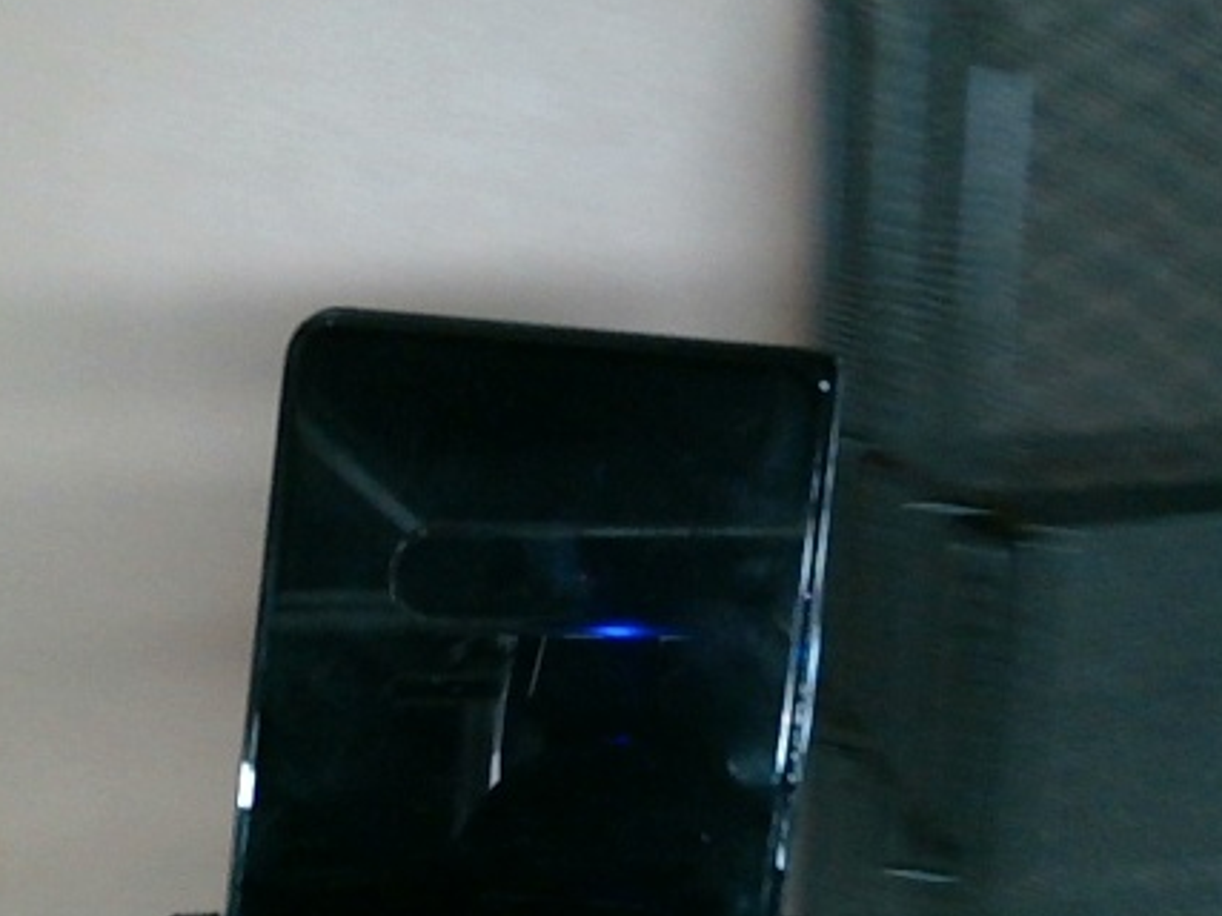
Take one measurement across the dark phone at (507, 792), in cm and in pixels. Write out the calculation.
True size ≈ 6.9 cm
Endpoints: (247, 766), (785, 821)
Size in pixels = √((785 - 247)² + (821 - 766)²) = 541 px
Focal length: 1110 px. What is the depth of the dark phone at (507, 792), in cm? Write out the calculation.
Distance from the camera = focal length · true size / size in pixels = 1110 · 6.9 / 541 = 14.2 cm
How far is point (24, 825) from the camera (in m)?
0.367
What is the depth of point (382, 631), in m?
0.142
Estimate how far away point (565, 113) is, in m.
0.325
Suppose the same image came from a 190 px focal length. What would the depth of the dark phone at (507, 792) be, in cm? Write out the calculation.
Distance from the camera = focal length · true size / size in pixels = 190 · 6.9 / 541 = 2.4 cm
